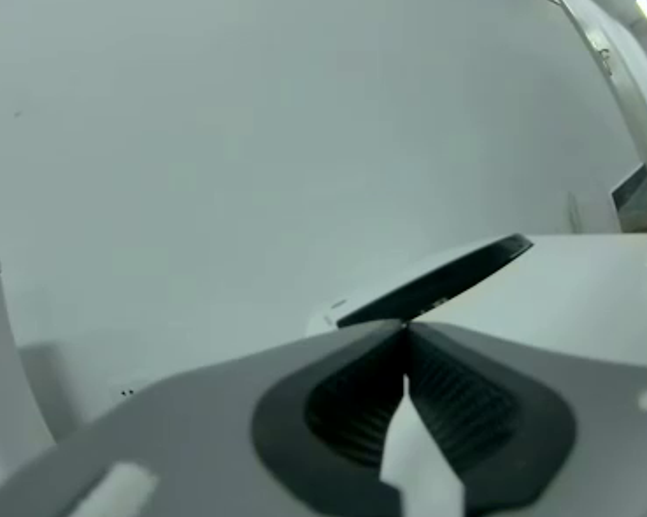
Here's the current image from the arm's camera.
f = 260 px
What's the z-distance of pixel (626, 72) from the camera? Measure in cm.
93.6 cm

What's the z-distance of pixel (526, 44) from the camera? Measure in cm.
67.4 cm

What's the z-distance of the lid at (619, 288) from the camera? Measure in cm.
13.7 cm

